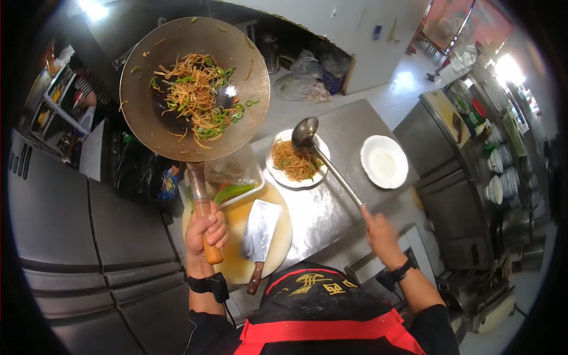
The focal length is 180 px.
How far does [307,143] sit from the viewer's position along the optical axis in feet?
1.803

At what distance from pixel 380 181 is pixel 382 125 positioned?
326 mm

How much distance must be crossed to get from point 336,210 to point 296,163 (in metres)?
0.232

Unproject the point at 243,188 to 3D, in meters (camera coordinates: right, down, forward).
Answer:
(-0.143, 0.027, 0.601)

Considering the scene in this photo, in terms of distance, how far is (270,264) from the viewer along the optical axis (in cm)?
56.6

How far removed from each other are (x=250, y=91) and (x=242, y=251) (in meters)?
0.522

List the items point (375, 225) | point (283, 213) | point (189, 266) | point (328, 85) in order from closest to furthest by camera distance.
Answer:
1. point (189, 266)
2. point (375, 225)
3. point (283, 213)
4. point (328, 85)

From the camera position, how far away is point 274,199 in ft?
2.059

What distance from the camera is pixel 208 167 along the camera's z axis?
0.556 m

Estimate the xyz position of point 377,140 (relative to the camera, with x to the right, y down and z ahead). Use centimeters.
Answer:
(39.3, -17.0, 70.6)

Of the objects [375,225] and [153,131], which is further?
[375,225]

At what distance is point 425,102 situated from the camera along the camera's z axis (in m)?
0.910

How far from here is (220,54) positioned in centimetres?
42.4

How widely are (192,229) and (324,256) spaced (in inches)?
51.33

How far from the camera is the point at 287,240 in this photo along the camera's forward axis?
0.599 meters

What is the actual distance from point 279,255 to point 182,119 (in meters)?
0.524

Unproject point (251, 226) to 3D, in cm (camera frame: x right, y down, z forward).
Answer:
(-12.0, 15.9, 60.4)

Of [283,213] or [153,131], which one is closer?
[153,131]

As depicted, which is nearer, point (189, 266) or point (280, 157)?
point (189, 266)

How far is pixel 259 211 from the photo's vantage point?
0.619 metres

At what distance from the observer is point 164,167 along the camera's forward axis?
123.5 cm

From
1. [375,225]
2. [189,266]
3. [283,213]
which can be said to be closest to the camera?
[189,266]

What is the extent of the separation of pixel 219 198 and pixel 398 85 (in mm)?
3105
